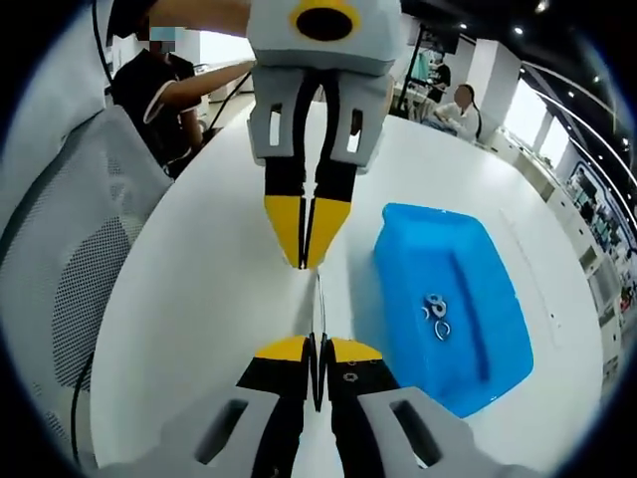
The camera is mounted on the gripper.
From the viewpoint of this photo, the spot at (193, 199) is 8.8 inches away.
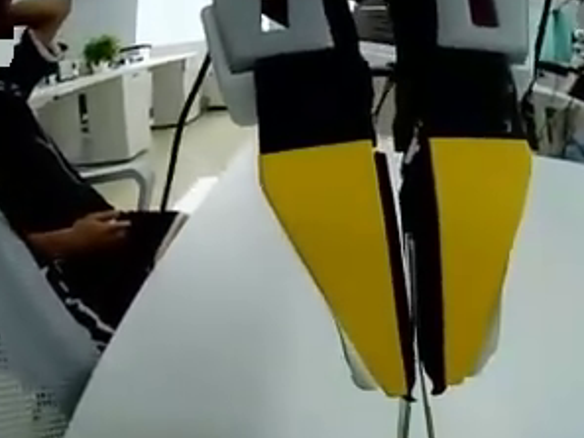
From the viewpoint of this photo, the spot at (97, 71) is 126.9 inches away.
